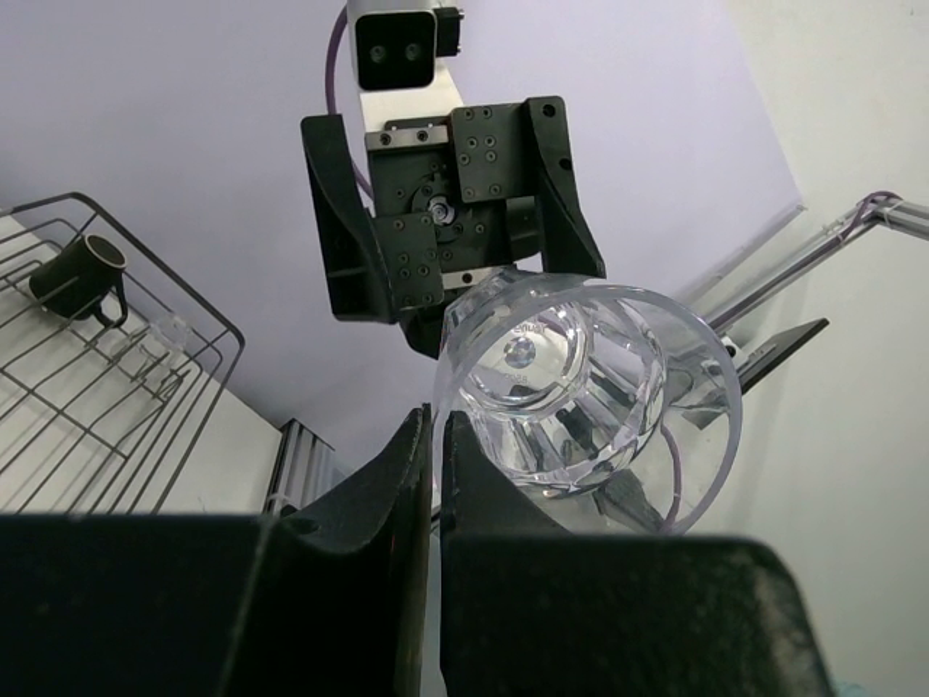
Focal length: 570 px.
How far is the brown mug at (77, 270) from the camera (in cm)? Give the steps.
Real size ≈ 9.0 cm
Opposite edges: (77, 238), (77, 320)
Apparent size = 320 − 238 = 82 px
Depth = focal length × real size ÷ apparent size = 570 × 9.0 ÷ 82 = 62.6 cm
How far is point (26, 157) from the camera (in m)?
0.70
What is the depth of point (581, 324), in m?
0.17
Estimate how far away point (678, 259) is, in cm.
89.9
